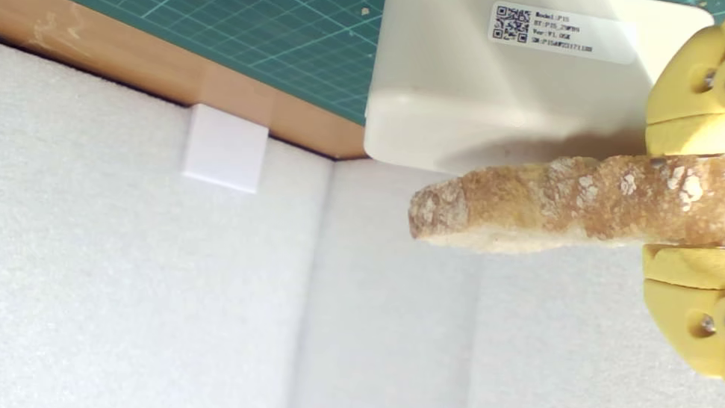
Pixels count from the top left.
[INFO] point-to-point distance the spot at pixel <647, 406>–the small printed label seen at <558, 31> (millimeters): 244
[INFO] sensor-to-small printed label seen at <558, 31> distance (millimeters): 243
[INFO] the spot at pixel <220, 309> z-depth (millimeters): 554
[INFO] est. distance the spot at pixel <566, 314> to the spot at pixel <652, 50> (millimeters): 217
